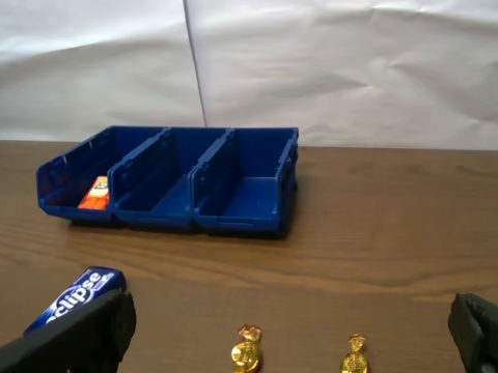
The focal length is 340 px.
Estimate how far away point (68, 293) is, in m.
0.300
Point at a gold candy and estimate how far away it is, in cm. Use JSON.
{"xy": [246, 352], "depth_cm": 26.0}
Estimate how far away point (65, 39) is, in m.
0.587
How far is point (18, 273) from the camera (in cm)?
36.2
